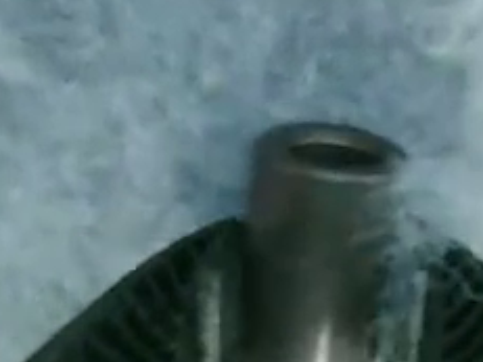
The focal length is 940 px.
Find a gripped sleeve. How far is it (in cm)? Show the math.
Location: (318, 195)
Opposite edges: (236, 274), (383, 292)
Span in pixels = sqrt((383 - 236)^2 + (292 - 274)^2) = 148 px
Physical span ≈ 1.7 cm
Depth = focal length * physical span / span in pixels = 940 * 1.7 / 148 = 10.8 cm
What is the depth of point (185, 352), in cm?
10.2
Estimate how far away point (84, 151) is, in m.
0.11
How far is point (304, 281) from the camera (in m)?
0.10
